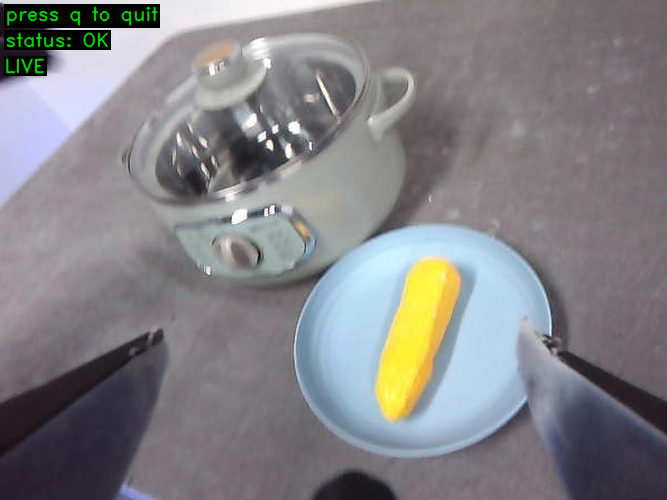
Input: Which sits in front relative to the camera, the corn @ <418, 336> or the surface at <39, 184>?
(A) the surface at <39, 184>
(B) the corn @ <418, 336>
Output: (B) the corn @ <418, 336>
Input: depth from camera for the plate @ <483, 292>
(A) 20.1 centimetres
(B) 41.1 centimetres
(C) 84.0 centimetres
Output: (B) 41.1 centimetres
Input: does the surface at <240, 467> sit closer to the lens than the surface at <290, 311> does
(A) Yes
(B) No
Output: (A) Yes
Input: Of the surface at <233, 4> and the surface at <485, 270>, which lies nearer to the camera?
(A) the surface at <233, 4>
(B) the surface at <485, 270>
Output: (B) the surface at <485, 270>
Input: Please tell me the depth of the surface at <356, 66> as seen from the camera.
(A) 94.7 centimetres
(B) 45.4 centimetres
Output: (B) 45.4 centimetres
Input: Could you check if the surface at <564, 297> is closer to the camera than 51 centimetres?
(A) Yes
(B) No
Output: (A) Yes
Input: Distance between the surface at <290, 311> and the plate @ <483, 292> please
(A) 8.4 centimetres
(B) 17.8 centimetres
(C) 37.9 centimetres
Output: (B) 17.8 centimetres
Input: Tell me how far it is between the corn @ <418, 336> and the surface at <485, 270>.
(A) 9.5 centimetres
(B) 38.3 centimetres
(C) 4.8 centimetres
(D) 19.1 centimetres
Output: (A) 9.5 centimetres
